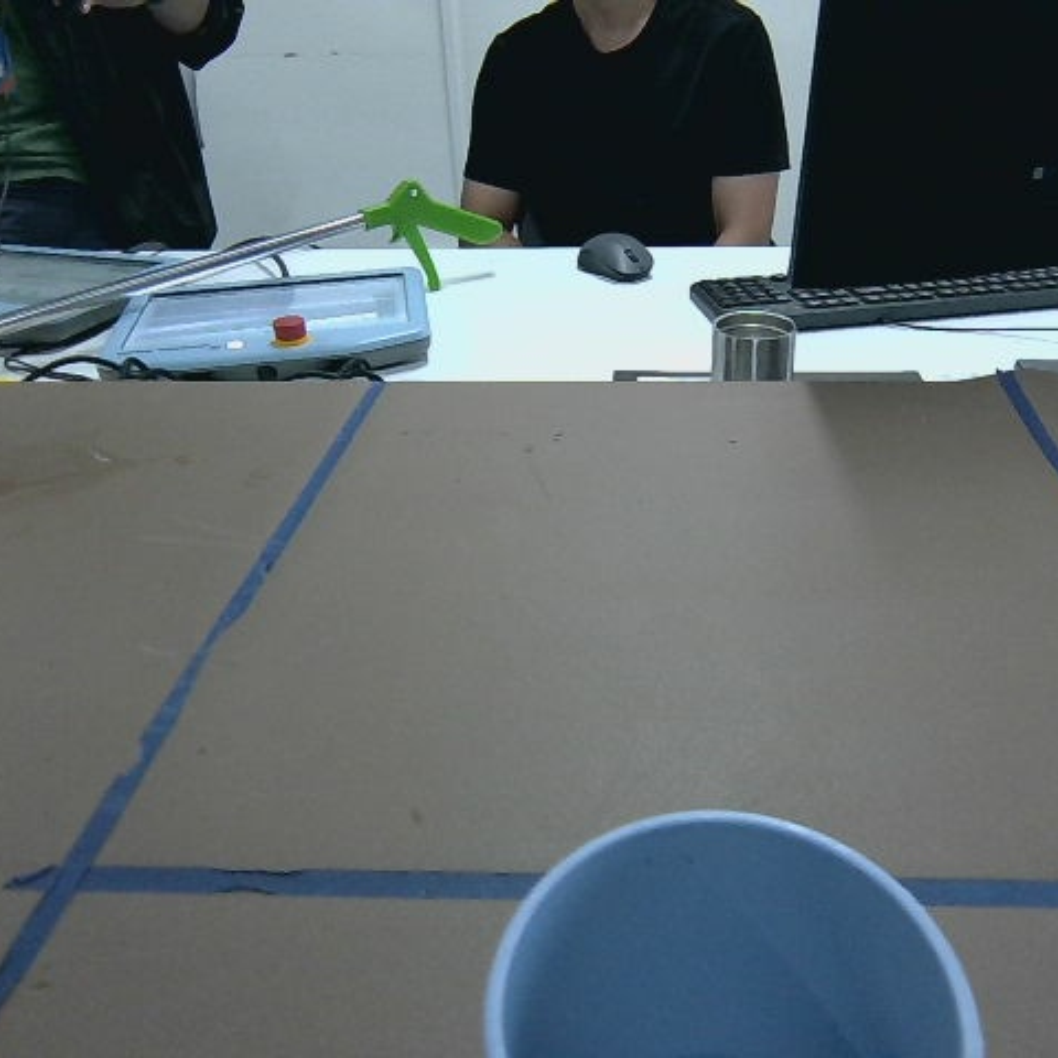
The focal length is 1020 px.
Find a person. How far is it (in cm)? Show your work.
Pixel: (622, 98)
Edges: (470, 123), (785, 123)
Size in pixels = 785 - 470 = 315 px
Physical size: about 47.7 cm
Depth = focal length * physical size / size in pixels = 1020 * 47.7 / 315 = 154.5 cm
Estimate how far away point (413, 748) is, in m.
0.37
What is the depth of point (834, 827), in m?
0.33
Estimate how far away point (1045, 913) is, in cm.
30.0
